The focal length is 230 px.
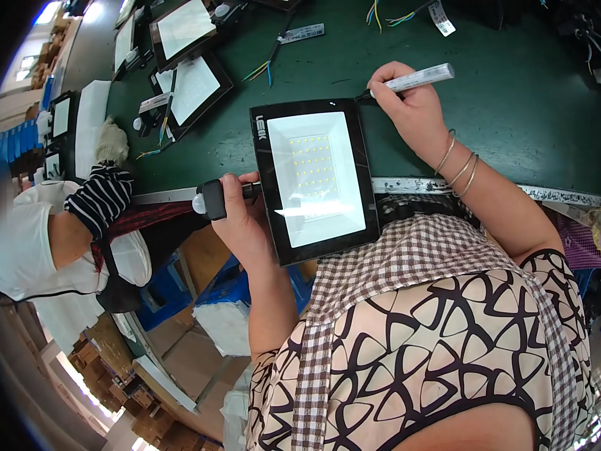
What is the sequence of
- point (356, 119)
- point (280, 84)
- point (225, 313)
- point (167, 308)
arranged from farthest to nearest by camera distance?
point (167, 308) → point (225, 313) → point (280, 84) → point (356, 119)

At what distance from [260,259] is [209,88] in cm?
27.4

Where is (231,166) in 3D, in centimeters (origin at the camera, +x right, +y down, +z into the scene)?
(-11.2, -9.4, 35.1)

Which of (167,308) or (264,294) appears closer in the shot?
(264,294)

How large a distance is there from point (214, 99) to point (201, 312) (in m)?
0.788

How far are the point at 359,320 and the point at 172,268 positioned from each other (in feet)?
5.637

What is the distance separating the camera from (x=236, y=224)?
9.45 inches

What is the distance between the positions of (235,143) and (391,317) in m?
0.321

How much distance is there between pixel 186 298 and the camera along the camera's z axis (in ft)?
4.906

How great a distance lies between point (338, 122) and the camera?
10.14 inches

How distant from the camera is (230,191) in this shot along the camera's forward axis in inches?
9.26

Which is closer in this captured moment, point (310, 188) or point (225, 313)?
point (310, 188)

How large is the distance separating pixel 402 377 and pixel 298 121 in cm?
27.6

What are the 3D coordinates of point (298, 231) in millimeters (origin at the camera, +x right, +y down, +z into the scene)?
(-2, 6, 263)

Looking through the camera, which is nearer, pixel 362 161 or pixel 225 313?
pixel 362 161

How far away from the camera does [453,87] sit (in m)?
0.220

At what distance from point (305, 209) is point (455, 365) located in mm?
221

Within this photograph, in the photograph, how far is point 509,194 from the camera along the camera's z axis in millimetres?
181

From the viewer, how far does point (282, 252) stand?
0.259 meters

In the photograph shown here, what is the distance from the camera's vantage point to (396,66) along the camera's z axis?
18.0cm

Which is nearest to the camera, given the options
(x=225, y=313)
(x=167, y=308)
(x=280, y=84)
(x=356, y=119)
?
(x=356, y=119)

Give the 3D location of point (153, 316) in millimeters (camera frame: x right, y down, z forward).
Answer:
(-1057, 627, 1297)

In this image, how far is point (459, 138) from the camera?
0.241 m
